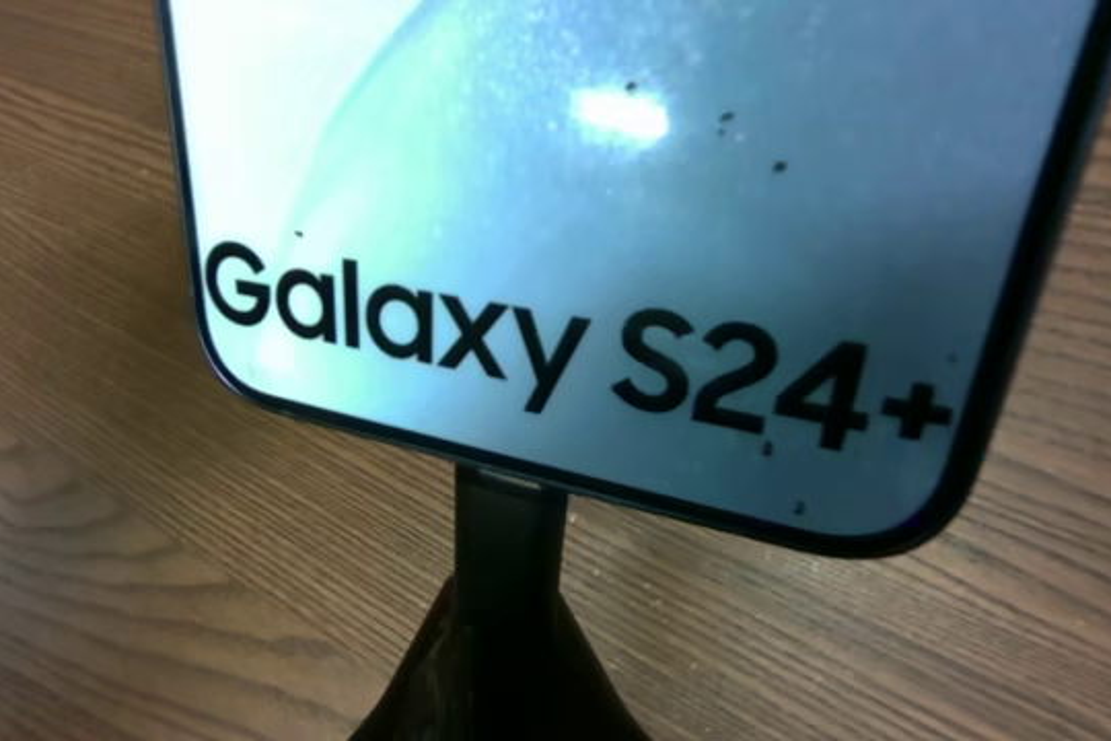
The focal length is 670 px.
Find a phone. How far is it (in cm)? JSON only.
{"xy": [622, 243], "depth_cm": 5.4}
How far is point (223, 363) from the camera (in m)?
0.074
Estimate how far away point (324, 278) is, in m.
0.065
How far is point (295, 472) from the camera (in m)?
0.266
